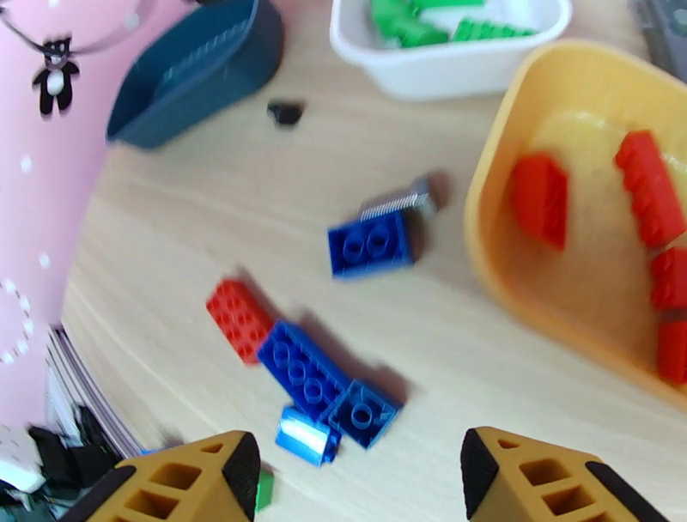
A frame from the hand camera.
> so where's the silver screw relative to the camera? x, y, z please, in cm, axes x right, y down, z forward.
(3.6, -4.3, 20.9)
